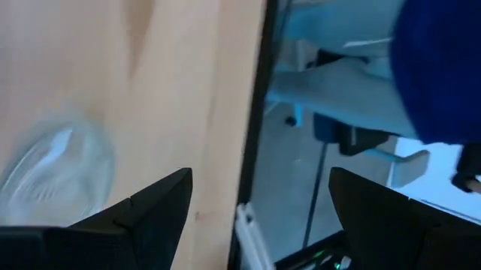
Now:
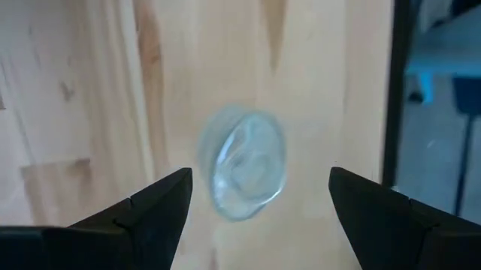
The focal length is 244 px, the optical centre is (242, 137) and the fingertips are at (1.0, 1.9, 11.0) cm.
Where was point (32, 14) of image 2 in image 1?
out of view
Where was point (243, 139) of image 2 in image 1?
[52, 151]
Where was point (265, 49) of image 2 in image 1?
[124, 50]
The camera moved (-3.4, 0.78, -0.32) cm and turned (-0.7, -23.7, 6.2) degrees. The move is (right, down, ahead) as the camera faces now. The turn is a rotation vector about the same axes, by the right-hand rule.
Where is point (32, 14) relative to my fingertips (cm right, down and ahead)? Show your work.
Match in image 1: out of view, so can't triangulate
Estimated depth ≈ 15.6 cm
Right of the camera = (x − centre x) × depth / focal length = (32 − 242) × 15.6 / 244 = -13.4 cm
Down from the camera = (y − centre y) × depth / focal length = (14 − 137) × 15.6 / 244 = -7.9 cm
Offset = (right, down, depth) − fingertips = (-13.4, -7.9, 15.6) − (1.0, 1.9, 11.0) = (-14.4, -9.8, 4.6) cm
Would the fingertips close on that exact spot? no
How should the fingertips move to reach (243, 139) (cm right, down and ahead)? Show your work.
Match in image 1: (52, 151)
Lens distortion: small
Without the rotation = (52, 151) rotated by (0.7, 23.7, -6.2) degrees = (182, 157)
Disparity in x = 182 − 243 = -61 px
Pixels from centre = 182 − 242 = -60 px
Depth = (focal length × move right − pixels from centre × move ahead) / disparity = (244 × (-3.4) − (-60) × (-0.32)) / (-61) = (-829.6 − 19.2) / (-61) = -848.8 / (-61) = 13.9 cm
Right of the camera = (x − centre x) × depth / focal length = (243 − 242) × 13.9 / 244 = 0.1 cm
Down from the camera = (y − centre y) × depth / focal length = (139 − 137) × 13.9 / 244 = 0.1 cm
Offset = (right, down, depth) − fingertips = (0.1, 0.1, 13.9) − (1.0, 1.9, 11.0) = (-0.9, -1.8, 2.9) cm
Would the fingertips close on that exact spot? no
